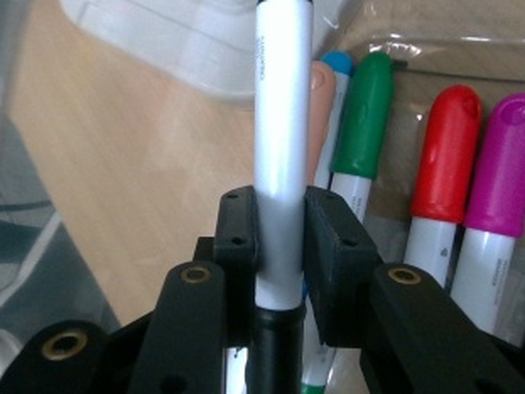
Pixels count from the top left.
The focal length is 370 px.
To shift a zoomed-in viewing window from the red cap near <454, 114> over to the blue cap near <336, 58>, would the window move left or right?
left

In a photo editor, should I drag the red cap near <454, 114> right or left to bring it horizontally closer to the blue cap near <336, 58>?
left

